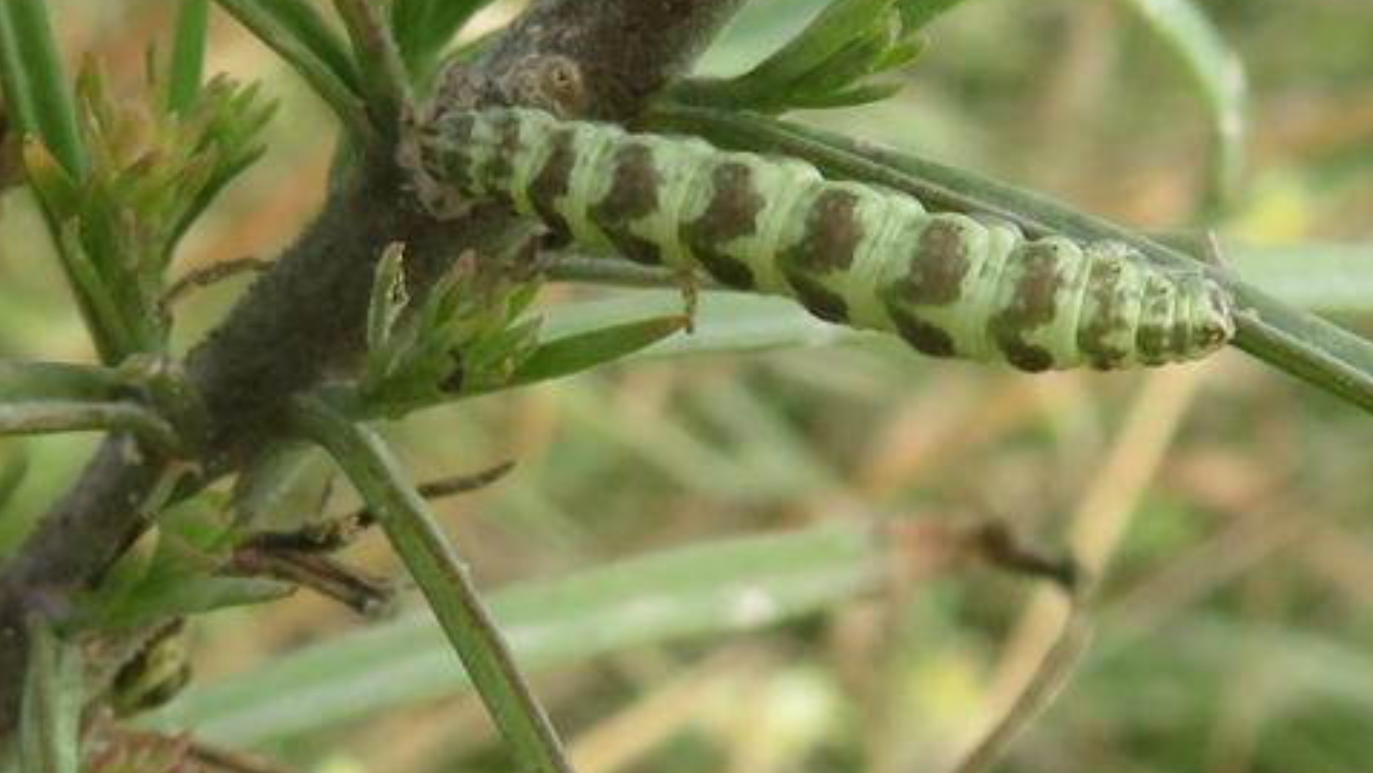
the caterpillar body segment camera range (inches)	3.7
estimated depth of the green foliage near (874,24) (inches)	3.6
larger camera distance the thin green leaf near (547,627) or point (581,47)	thin green leaf near (547,627)
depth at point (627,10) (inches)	3.6
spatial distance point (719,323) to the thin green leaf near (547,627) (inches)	0.8
